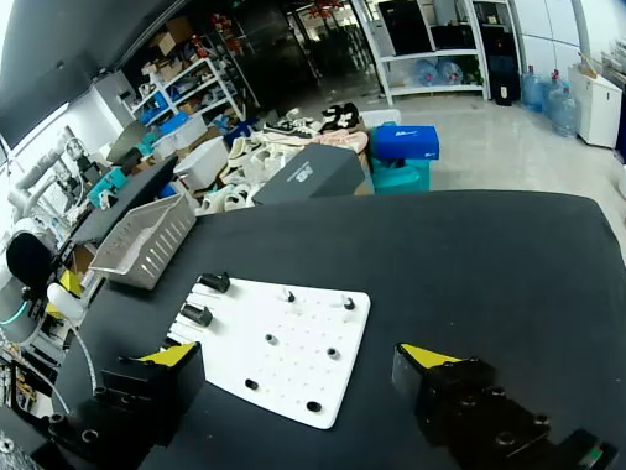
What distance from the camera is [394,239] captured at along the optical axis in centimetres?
34.3

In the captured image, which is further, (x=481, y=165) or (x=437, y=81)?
(x=437, y=81)

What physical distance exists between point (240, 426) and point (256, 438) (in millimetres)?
26

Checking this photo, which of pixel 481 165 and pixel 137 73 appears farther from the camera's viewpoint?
pixel 137 73

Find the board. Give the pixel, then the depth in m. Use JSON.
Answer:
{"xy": [295, 367], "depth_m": 0.255}

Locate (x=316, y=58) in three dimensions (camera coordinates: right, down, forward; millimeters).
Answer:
(88, -2901, 3578)

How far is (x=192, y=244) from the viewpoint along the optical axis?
534 mm

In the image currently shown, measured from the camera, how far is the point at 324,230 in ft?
1.326

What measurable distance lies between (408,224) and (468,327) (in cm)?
16.9

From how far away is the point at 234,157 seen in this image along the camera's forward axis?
114.1 centimetres

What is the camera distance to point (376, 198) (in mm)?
413

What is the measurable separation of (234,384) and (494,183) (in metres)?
1.693

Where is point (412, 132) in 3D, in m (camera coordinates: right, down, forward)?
(0.510, -0.525, 1.196)

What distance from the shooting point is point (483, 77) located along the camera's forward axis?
1957 mm

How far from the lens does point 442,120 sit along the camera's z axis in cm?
205.9

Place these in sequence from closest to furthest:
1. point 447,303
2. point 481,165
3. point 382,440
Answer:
point 382,440 < point 447,303 < point 481,165

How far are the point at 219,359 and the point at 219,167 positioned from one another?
1752mm

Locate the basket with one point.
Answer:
[144,239]

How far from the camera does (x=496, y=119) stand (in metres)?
1.799
